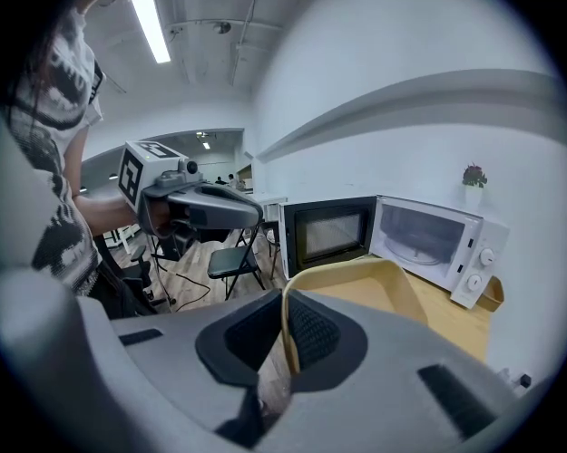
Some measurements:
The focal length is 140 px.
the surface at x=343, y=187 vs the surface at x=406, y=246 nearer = The surface at x=406, y=246
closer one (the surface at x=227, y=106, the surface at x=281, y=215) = The surface at x=281, y=215
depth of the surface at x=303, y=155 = 56 inches
